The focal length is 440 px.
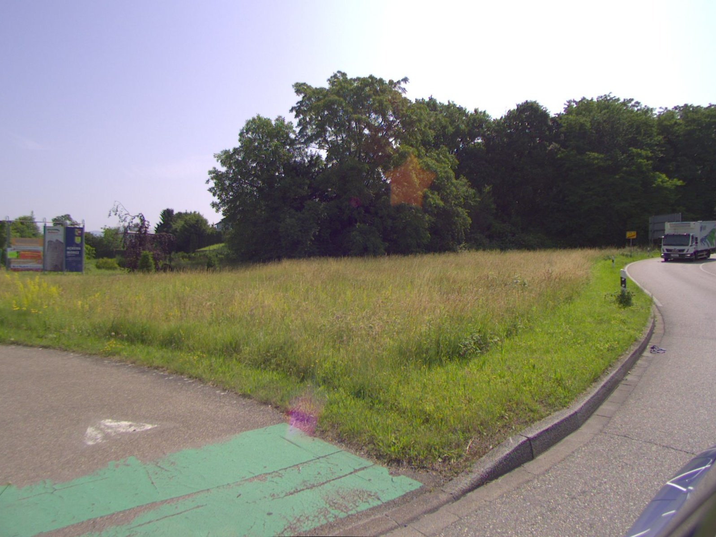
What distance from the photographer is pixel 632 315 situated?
33.3 feet

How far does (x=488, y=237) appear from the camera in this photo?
209 ft

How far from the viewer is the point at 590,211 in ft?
214

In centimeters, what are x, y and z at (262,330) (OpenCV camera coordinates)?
(-162, 101, 747)

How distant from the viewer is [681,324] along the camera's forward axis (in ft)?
34.8

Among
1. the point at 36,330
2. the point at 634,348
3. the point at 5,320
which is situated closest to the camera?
the point at 634,348

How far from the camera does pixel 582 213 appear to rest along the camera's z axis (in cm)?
6585

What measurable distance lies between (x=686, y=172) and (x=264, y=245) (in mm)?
62426

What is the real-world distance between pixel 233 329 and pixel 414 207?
40312 mm

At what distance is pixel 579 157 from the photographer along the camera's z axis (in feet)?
210

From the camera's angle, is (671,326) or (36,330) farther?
(671,326)

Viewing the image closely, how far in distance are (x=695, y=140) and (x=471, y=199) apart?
34782 mm

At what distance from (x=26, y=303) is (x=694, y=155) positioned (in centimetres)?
8315

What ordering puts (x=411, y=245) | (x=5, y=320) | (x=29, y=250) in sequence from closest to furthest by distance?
(x=5, y=320)
(x=29, y=250)
(x=411, y=245)

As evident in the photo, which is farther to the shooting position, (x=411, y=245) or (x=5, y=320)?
(x=411, y=245)

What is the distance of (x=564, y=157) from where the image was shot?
68316 mm

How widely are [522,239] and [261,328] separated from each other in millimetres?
60287

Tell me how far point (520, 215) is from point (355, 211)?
36.4 metres

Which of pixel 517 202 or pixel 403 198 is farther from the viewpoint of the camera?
pixel 517 202

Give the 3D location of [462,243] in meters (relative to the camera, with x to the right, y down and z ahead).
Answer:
(12.65, -2.94, 55.65)

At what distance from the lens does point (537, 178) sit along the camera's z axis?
6631cm

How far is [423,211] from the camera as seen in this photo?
4409cm

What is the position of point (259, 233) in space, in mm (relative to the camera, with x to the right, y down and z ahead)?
(-9869, -3313, 43513)
